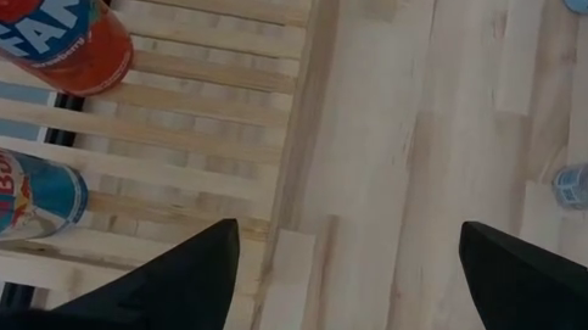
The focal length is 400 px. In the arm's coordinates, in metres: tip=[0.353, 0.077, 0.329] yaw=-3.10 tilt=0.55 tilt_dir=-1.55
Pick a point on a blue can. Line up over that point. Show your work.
Blue can: at (5, 200)
Where the gripper would land: (331, 252)
Gap right in the image ≈ -0.170 m
Gap up in the image ≈ 0.024 m
Image right, in the arm's axes = (cos(yaw), sin(yaw)) = (cos(-3.10), sin(-3.10)) = (-0.999, -0.042)
Image up, in the arm's axes = (-sin(yaw), cos(yaw)) = (0.042, -0.999)
Move = gap right · image right + gap up · image up = -0.170 · (-0.999, -0.042) + 0.024 · (0.042, -0.999) = (0.171, -0.017) m
Goal = tip + move = (0.353, 0.077) + (0.171, -0.017) = (0.524, 0.060) m
Distance to move = √(0.171² + (-0.017)²) = 0.172 m
Lined up already (within 0.02 m)? 0.172 ≥ 0.02, so no
